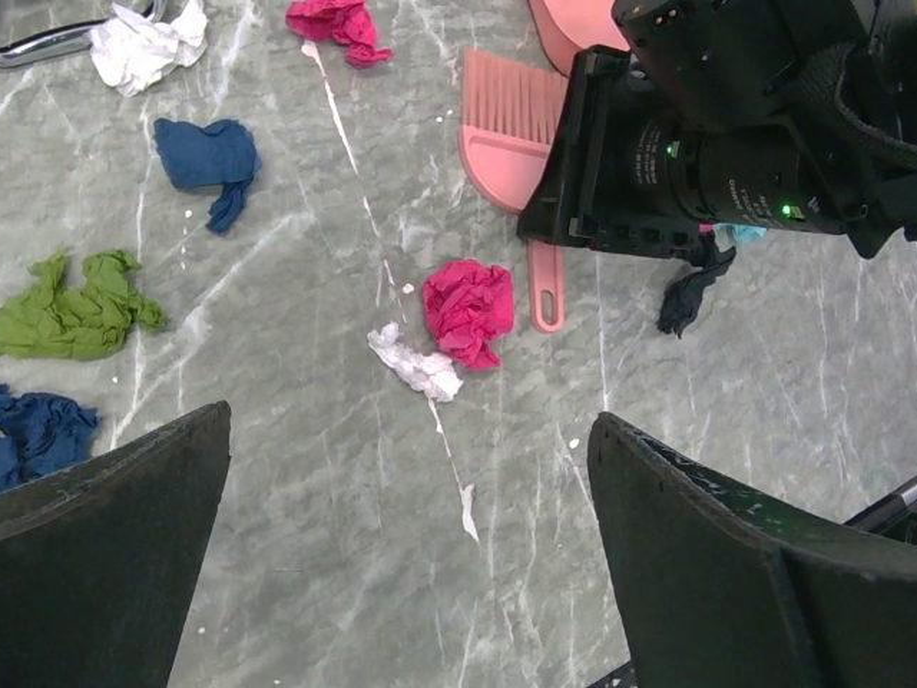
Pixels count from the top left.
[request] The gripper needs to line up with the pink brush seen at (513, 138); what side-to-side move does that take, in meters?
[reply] 0.058 m to the right.
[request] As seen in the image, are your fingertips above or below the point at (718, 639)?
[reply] Above.
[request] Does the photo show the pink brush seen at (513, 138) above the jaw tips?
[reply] Yes.
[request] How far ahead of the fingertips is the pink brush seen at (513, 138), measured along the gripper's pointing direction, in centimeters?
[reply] Approximately 29.1 cm.
